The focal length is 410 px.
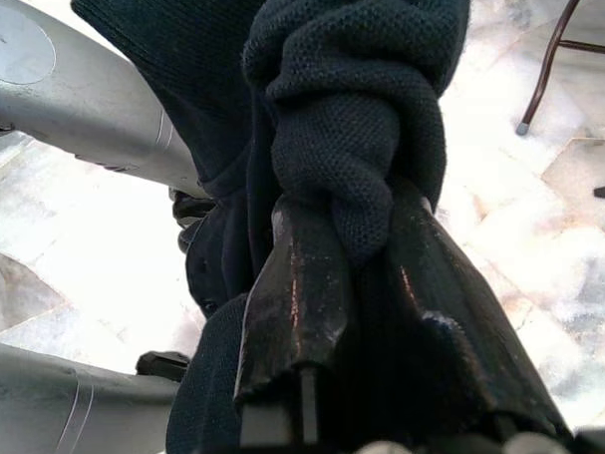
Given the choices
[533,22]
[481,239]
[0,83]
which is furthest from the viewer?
[533,22]

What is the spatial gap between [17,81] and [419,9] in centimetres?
24.9

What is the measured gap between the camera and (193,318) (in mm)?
823

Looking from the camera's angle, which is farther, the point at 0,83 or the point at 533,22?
the point at 533,22

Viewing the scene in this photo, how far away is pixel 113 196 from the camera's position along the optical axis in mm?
903

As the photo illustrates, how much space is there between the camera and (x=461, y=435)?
6.4 cm

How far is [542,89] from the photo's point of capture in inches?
36.58

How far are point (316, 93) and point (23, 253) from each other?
0.998m

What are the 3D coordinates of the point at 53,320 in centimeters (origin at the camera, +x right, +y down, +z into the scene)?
(-50.6, 19.0, 81.9)

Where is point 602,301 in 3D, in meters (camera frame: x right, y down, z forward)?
(0.649, 0.162, 0.859)

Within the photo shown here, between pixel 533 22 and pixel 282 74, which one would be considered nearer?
pixel 282 74

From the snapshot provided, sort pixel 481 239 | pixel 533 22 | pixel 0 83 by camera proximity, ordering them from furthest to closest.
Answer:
pixel 533 22
pixel 481 239
pixel 0 83

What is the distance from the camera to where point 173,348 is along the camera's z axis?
0.799 meters

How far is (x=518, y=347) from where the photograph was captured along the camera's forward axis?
0.227 ft

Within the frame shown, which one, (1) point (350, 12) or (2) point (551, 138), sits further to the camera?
(2) point (551, 138)

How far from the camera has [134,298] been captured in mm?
834

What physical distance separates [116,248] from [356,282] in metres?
0.901

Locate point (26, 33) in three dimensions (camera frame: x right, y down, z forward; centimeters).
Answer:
(-16.1, -11.3, 23.3)

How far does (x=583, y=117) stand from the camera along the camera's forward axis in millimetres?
1016

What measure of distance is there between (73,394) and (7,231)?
2.524 feet

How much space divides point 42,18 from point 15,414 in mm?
241

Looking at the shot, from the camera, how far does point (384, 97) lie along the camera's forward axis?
67 millimetres

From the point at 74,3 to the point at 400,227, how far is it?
0.100 meters
